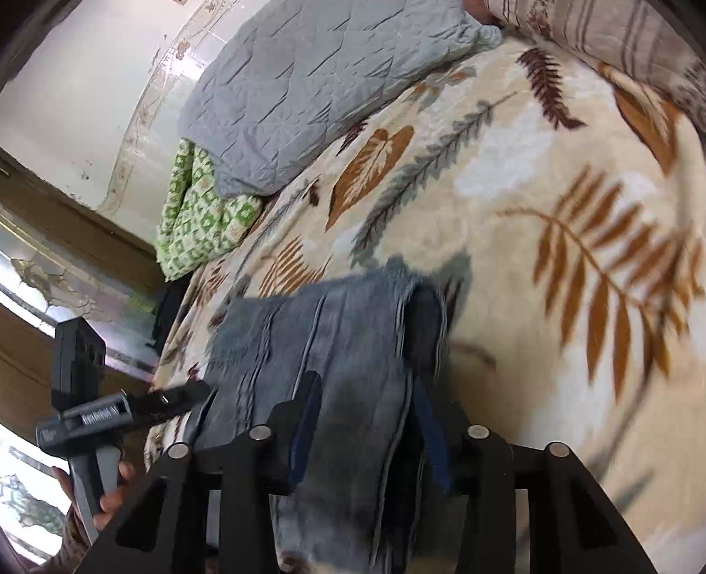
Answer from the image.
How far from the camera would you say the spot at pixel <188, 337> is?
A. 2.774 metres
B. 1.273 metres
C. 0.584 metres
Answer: C.
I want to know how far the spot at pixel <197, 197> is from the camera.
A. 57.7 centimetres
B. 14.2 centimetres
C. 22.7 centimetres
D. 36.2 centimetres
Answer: A.
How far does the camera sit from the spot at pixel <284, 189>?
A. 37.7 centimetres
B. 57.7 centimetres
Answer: B.
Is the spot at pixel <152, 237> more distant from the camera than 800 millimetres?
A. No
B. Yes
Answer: B.
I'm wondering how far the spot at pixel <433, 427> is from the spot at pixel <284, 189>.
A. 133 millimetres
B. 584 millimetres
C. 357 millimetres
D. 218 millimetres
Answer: B.
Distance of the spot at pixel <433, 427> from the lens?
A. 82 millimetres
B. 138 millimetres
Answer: A.
